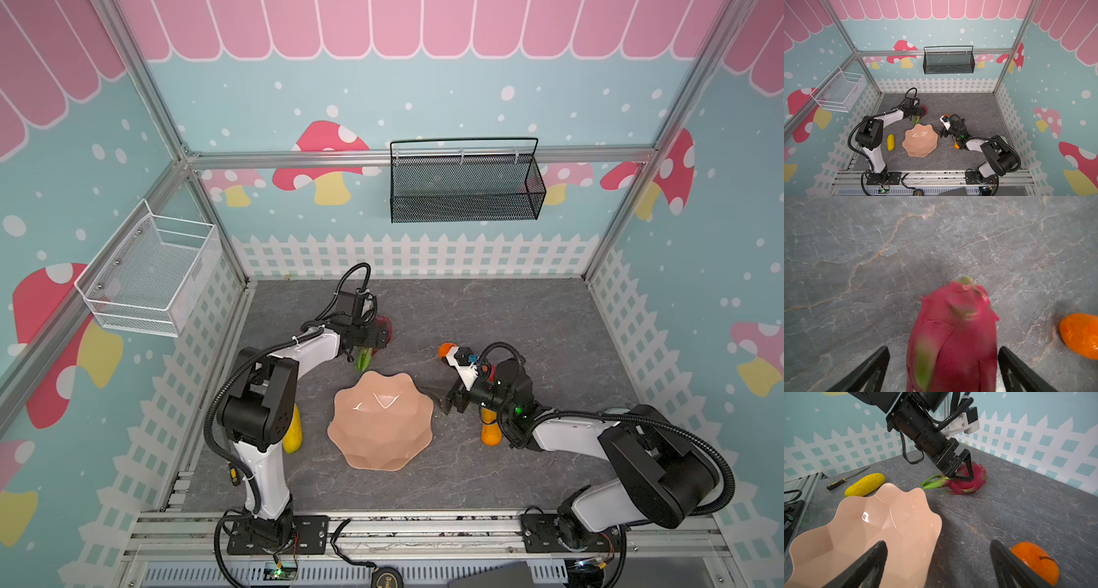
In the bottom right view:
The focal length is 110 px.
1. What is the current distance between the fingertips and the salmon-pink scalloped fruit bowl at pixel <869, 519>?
Roughly 24.5cm.
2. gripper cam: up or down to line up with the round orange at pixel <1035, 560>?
Down, in the camera frame.
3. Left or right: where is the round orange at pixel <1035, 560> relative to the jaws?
I'm going with right.
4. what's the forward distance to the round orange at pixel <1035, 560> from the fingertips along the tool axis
Estimated 3.8cm.
